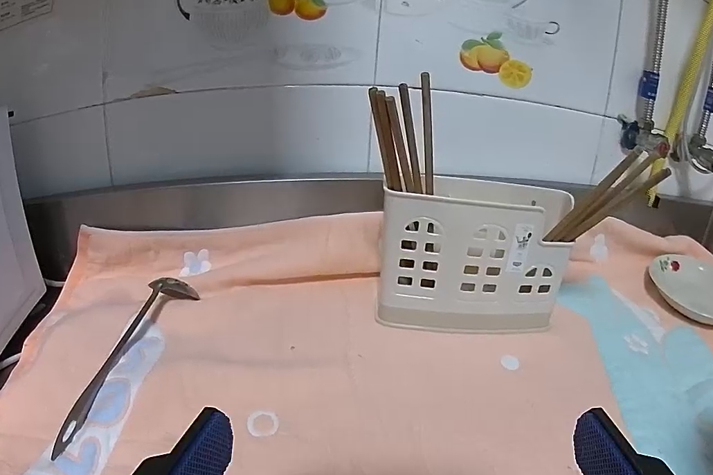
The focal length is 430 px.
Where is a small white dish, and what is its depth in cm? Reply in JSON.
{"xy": [704, 292], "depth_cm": 54.5}
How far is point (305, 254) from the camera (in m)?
0.48
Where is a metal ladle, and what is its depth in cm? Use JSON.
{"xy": [165, 286], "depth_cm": 39.6}
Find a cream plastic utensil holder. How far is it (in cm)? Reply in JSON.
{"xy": [466, 258], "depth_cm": 39.7}
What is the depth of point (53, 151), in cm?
38.3
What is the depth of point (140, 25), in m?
0.34
